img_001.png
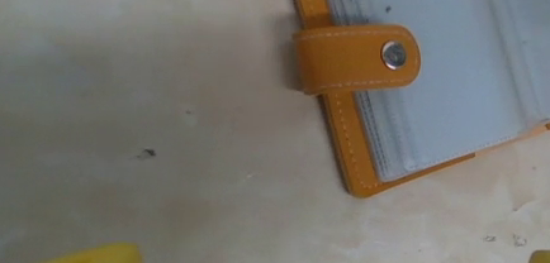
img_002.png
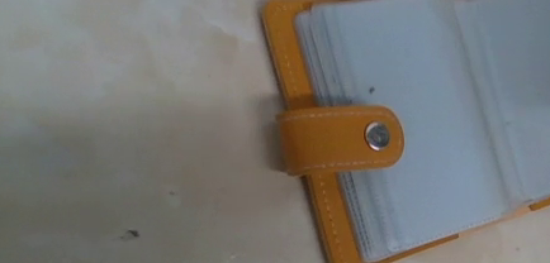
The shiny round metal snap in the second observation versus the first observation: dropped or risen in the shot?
dropped
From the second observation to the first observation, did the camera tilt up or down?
down
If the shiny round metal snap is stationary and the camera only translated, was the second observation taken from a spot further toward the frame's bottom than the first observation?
no
